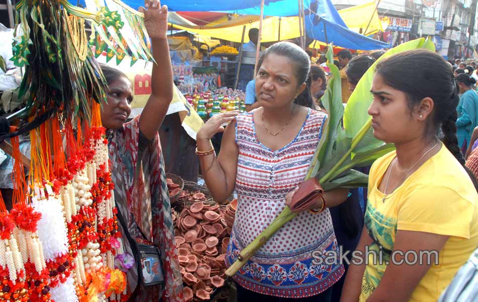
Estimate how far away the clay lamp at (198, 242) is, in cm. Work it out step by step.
Edges: (191, 243), (204, 242)
True size ≈ 11.7 cm
Size in pixels = sqrt((204 - 191)^2 + (243 - 242)^2) = 13 px
Focal length ≈ 370 px
Distance from the camera = focal length * true size / size in pixels = 370 * 11.7 / 13 = 333.0 cm
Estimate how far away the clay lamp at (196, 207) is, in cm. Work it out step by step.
Edges: (189, 207), (203, 207)
True size ≈ 13.0 cm
Size in pixels = 203 - 189 = 14 px
Distance from the camera = focal length * true size / size in pixels = 370 * 13.0 / 14 = 343.6 cm
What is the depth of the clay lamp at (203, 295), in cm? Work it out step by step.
Edges: (195, 295), (210, 295)
True size ≈ 10.2 cm
Size in pixels = 210 - 195 = 15 px
Distance from the camera = focal length * true size / size in pixels = 370 * 10.2 / 15 = 251.6 cm
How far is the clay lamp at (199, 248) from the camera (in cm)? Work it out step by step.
Edges: (191, 247), (206, 247)
True size ≈ 12.5 cm
Size in pixels = 206 - 191 = 15 px
Distance from the camera = focal length * true size / size in pixels = 370 * 12.5 / 15 = 308.3 cm
